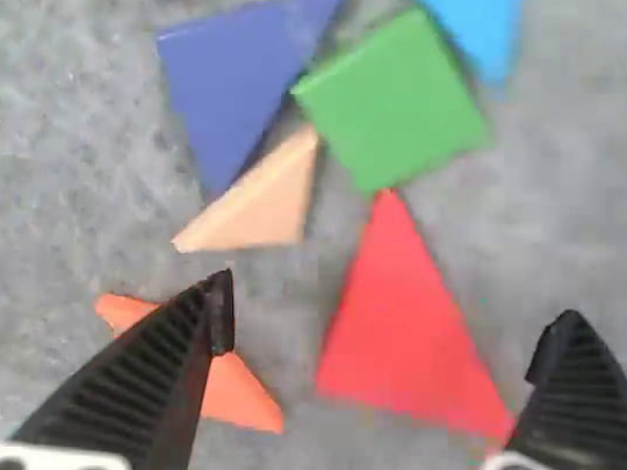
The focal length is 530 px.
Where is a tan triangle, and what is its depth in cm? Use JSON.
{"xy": [256, 207], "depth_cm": 14.9}
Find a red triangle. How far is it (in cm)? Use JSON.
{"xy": [402, 332], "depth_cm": 16.6}
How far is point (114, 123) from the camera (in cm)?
15.0
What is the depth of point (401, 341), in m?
0.168
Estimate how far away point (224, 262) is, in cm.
16.9
